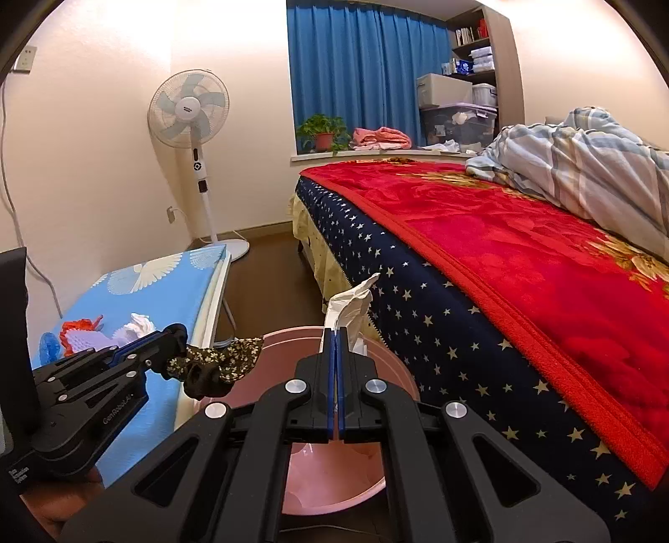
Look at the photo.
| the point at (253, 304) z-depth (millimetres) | 1034 |
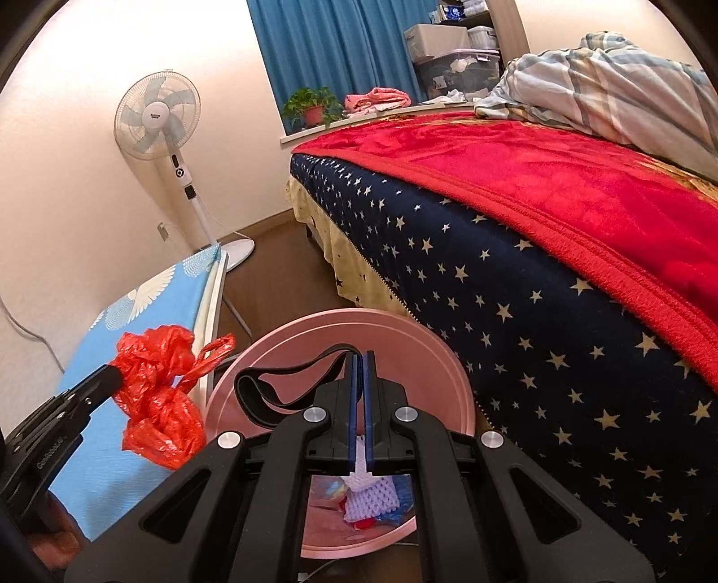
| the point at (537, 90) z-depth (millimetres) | 400 |
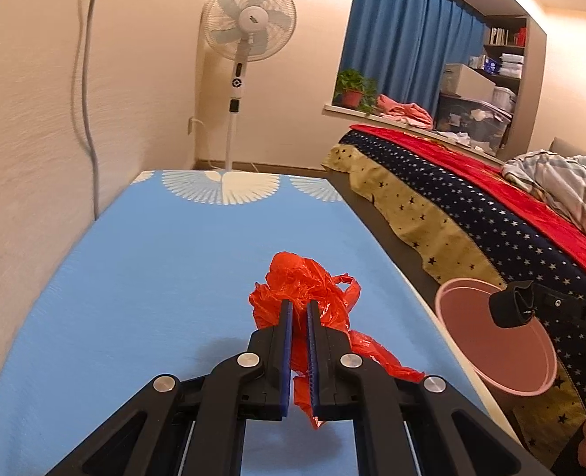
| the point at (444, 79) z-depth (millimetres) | 2005 |
